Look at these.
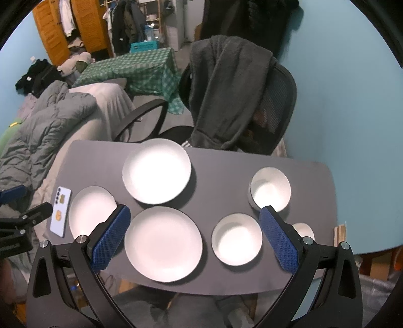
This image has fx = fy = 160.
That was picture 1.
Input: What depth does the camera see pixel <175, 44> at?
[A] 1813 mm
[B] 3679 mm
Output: A
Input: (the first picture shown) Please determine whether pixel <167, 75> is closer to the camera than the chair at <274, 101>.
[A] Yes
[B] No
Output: B
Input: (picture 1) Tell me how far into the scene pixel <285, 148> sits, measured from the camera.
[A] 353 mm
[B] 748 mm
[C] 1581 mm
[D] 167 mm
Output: B
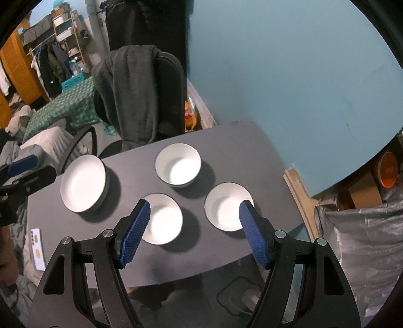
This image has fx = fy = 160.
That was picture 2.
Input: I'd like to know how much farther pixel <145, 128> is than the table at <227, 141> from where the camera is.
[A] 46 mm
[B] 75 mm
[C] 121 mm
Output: C
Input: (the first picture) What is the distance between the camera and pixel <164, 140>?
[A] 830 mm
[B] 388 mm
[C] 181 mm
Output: B
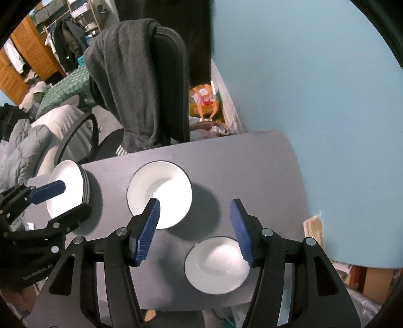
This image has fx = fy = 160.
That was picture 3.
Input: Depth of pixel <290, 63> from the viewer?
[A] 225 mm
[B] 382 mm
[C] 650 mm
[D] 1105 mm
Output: A
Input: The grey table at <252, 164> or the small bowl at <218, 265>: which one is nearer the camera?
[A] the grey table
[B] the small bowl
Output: B
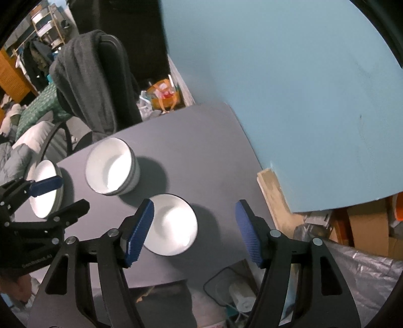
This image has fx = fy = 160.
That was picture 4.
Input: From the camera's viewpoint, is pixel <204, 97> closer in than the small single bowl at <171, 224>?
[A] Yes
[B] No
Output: B
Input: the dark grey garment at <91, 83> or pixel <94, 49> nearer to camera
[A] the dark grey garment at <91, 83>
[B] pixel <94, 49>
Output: B
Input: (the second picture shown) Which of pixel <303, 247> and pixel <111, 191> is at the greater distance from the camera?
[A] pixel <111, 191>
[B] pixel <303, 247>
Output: A
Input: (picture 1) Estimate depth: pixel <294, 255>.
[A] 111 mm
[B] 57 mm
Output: B
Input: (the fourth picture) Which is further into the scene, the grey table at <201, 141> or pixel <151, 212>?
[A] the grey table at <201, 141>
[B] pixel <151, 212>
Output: A
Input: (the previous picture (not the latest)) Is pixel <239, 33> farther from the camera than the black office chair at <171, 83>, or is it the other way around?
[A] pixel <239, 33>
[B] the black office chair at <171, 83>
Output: A
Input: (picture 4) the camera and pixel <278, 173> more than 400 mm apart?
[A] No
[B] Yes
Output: A
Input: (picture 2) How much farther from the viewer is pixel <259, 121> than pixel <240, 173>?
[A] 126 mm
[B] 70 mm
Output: B
